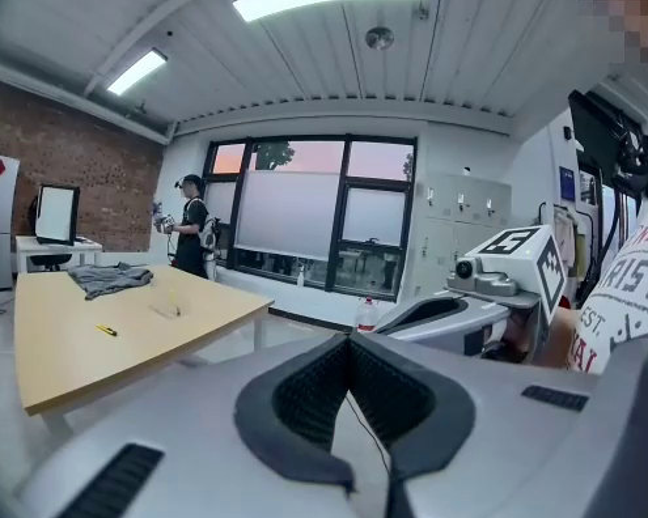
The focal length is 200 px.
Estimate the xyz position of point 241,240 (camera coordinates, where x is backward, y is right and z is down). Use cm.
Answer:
(-307.2, -131.8, -28.6)

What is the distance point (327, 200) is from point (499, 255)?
2602 millimetres

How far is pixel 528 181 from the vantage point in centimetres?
158.4

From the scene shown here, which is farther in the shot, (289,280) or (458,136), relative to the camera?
(289,280)

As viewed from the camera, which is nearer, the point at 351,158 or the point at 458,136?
the point at 458,136

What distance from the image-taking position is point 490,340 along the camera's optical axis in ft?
0.362

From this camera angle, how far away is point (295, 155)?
8.960 feet

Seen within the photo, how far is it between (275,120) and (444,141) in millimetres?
2271

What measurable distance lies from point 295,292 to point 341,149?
209.0 cm

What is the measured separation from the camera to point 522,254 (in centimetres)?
11.1

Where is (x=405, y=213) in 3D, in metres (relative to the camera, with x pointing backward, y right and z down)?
(-2.325, 1.024, -0.566)

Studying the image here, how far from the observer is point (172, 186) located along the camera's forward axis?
10.263 feet

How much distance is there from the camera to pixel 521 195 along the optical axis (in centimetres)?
164.3

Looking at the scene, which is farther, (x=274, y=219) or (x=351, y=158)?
(x=274, y=219)

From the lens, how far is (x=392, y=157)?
234.9cm

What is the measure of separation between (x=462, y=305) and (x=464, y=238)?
5.926 ft

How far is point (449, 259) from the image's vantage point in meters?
1.565

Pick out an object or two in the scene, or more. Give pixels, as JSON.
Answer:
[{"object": "knife", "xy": [108, 330]}, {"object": "box", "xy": [164, 310]}]
